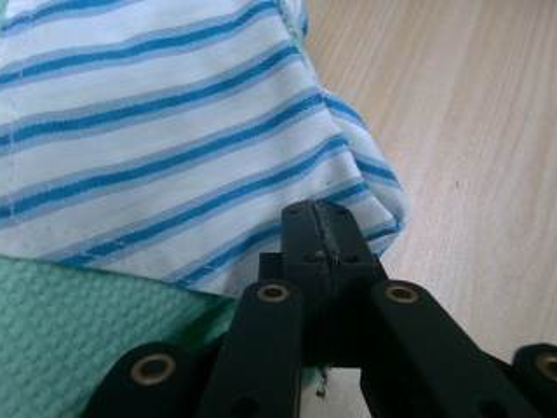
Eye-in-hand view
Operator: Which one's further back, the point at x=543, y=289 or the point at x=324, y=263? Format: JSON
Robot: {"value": "point at x=543, y=289"}
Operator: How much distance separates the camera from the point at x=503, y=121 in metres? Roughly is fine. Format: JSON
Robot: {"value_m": 0.14}
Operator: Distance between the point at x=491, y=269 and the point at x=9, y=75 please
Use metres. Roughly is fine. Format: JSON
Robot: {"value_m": 0.17}
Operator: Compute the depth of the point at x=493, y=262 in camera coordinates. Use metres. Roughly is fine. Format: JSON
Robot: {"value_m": 0.12}
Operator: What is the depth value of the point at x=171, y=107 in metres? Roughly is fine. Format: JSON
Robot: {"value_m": 0.12}
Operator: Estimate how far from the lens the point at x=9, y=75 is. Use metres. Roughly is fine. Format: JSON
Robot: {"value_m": 0.12}
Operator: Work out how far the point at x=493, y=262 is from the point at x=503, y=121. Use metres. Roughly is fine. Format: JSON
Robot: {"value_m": 0.05}
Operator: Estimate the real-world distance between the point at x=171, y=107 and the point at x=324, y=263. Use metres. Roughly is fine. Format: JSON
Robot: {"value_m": 0.08}
